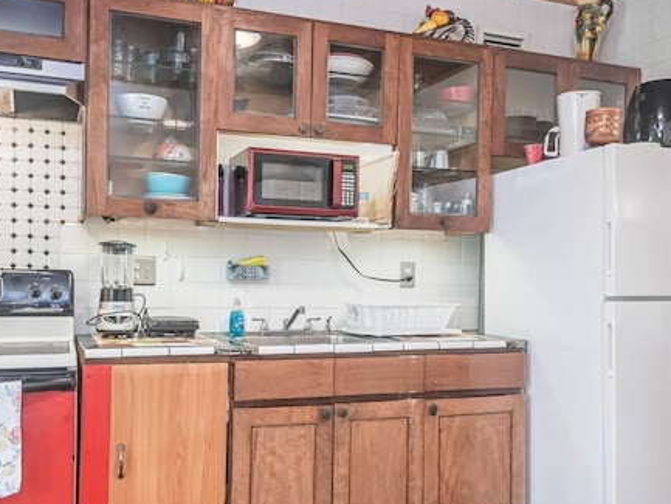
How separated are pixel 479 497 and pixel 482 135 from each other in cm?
147

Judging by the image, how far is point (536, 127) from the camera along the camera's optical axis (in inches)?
121

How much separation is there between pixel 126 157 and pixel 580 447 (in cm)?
194

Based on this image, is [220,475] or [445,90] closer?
[220,475]

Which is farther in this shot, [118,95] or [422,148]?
[422,148]

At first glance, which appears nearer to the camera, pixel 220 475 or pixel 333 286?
pixel 220 475

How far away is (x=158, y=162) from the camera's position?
2.50 m

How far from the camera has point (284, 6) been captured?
9.93 feet

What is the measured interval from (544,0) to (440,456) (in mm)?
2346

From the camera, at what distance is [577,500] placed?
2494 mm

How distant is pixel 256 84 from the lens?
263cm

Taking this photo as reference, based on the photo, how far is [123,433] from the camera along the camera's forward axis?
212cm

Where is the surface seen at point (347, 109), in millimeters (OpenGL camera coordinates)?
(48, 571, -2769)

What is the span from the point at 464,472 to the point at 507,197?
3.74 ft

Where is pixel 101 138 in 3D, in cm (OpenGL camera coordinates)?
(-82, 39, -236)

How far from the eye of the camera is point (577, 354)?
253 centimetres

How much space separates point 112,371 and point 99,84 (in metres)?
1.00

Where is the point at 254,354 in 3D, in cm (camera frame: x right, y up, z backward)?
(-28, -35, -232)

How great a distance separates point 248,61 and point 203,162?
0.44m

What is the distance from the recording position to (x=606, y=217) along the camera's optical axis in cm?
241

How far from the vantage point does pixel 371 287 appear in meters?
3.14
